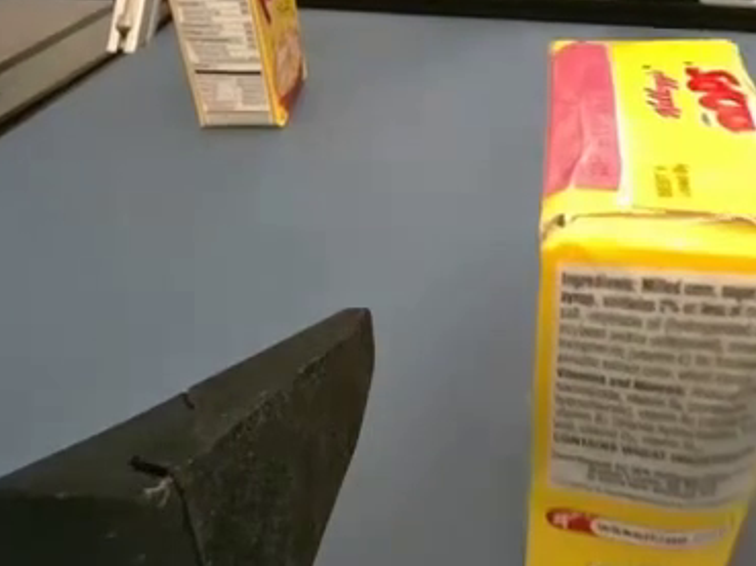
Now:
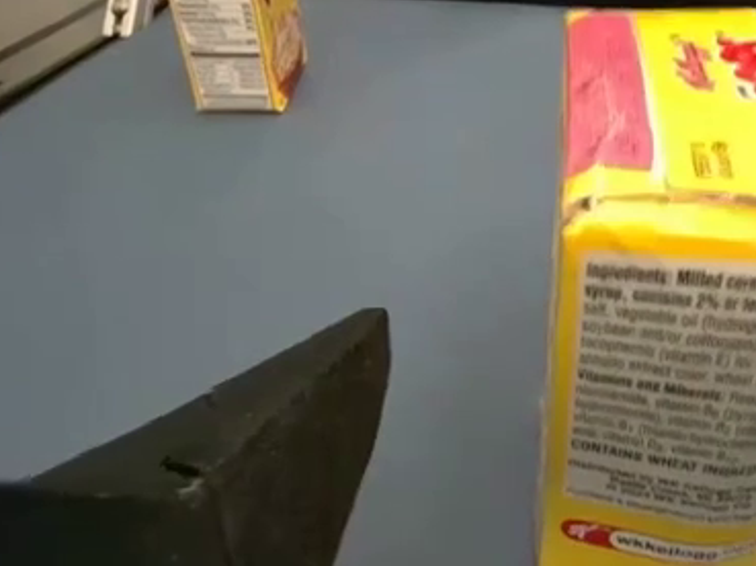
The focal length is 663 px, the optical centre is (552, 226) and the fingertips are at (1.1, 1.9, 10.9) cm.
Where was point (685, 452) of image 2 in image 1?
[654, 443]
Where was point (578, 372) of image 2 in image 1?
[557, 370]
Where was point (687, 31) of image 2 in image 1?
[658, 62]
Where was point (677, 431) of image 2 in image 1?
[647, 424]
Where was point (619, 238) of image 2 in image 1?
[589, 250]
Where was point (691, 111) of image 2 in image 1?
[657, 137]
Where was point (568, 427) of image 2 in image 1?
[550, 422]
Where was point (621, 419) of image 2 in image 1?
[597, 413]
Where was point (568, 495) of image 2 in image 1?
[551, 485]
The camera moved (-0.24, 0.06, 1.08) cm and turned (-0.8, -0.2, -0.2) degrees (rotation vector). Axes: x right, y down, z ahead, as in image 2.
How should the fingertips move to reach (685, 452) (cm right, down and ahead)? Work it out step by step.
Match in image 1: (654, 443)
Lens distortion: small
Corrected for the turn = (654, 443) rotated by (0.8, 0.2, 0.2) degrees = (655, 433)
Shift in x = 655 - 685 = -30 px
Pixels from centre = 655 - 552 = 103 px
Depth = (focal length * move right - pixels from centre * move ahead) / shift = (663 * (-0.24) - 103 * 1.08) / (-30) = (-159.12 - 111.24) / (-30) = -270.36 / (-30) = 9.0 cm
Right of the camera = (x - centre x) * depth / focal length = (685 - 552) * 9.0 / 663 = 1.8 cm
Down from the camera = (y - centre y) * depth / focal length = (452 - 226) * 9.0 / 663 = 3.1 cm
From the fingertips = (right, down, depth) - fingertips = (1.8, 3.1, 9.0) - (1.1, 1.9, 10.9) = (0.7, 1.2, -1.9) cm
Between the fingers? yes
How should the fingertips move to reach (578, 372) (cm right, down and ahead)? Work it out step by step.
Match in image 1: (557, 370)
Lens distortion: small
Corrected for the turn = (557, 370) rotated by (0.8, 0.2, 0.2) degrees = (559, 360)
Shift in x = 559 - 578 = -19 px
Pixels from centre = 559 - 552 = 7 px
Depth = (focal length * move right - pixels from centre * move ahead) / shift = (663 * (-0.24) - 7 * 1.08) / (-19) = (-159.12 - 7.56) / (-19) = -166.68 / (-19) = 8.8 cm
Right of the camera = (x - centre x) * depth / focal length = (578 - 552) * 8.8 / 663 = 0.3 cm
Down from the camera = (y - centre y) * depth / focal length = (372 - 226) * 8.8 / 663 = 1.9 cm
From the fingertips = (right, down, depth) - fingertips = (0.3, 1.9, 8.8) - (1.1, 1.9, 10.9) = (-0.8, 0.0, -2.1) cm
Between the fingers? yes
